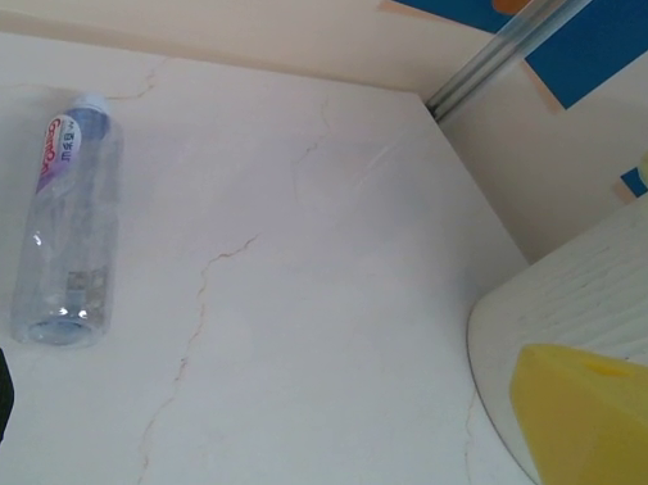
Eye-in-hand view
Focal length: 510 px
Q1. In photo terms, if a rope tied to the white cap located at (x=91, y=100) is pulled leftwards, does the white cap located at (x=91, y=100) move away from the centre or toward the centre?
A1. Away from the centre

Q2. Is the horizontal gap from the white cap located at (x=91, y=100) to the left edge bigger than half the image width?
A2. No

